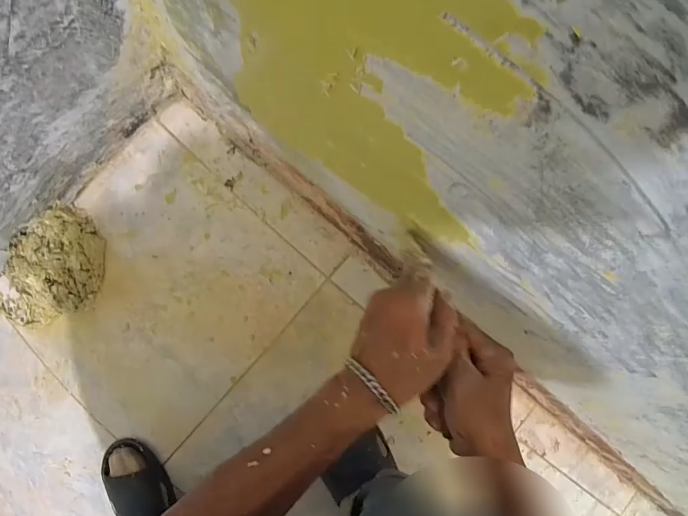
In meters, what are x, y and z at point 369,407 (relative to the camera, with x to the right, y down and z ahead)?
(0.019, 0.115, 0.313)

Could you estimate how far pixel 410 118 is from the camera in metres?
0.23

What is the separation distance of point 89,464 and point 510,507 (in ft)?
1.94

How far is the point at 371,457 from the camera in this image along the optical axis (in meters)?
0.55

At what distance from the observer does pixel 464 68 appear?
0.16m

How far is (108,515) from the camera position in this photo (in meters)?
0.52

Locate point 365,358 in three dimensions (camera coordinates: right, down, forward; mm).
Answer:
(16, 74, 311)

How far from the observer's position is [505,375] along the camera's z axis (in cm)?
32.1

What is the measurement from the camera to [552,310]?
304 mm

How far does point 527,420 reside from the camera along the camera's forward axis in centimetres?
62.3

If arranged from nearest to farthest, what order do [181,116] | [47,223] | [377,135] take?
[377,135] → [47,223] → [181,116]

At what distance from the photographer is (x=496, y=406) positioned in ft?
1.02

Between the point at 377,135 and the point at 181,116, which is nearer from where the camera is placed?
the point at 377,135

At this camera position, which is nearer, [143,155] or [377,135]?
[377,135]

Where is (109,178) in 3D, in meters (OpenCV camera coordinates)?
(-0.349, -0.114, 0.557)

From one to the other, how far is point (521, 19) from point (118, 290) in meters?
0.59

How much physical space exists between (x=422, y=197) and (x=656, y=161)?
196mm

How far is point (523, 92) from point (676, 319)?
0.15 metres

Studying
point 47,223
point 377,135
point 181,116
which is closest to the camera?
point 377,135

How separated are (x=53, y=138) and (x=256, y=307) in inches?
13.86

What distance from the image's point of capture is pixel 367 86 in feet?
0.75

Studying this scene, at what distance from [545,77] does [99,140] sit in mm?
564
